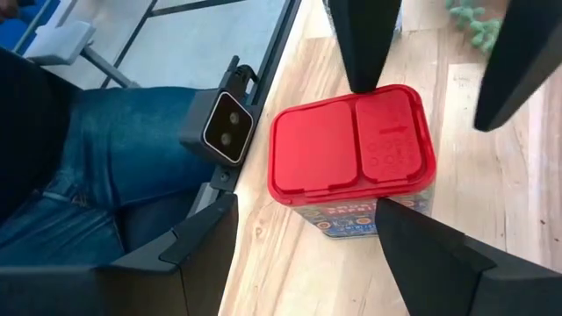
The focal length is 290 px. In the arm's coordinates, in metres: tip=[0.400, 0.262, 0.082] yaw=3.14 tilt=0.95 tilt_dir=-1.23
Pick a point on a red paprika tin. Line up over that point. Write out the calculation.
Red paprika tin: at (352, 156)
Where the gripper would land: (317, 215)
Error right in the image ≈ 0.019 m
Error up in the image ≈ 0.018 m
Image right, in the arm's axes = (cos(yaw), sin(yaw)) = (cos(3.14), sin(3.14)) = (-1.000, 0.002)
Image up, in the arm's axes = (-sin(yaw), cos(yaw)) = (-0.002, -1.000)
Move = error right × image right + error up × image up = 0.019 × (-1.000, 0.002) + 0.018 × (-0.002, -1.000) = (-0.019, -0.018) m
New position = tip + move = (0.400, 0.262) + (-0.019, -0.018) = (0.381, 0.244) m
Length of the move = √((-0.019)² + (-0.018)²) = 0.026 m
Already lined up (within 0.02 m)? 0.026 ≥ 0.02, so no
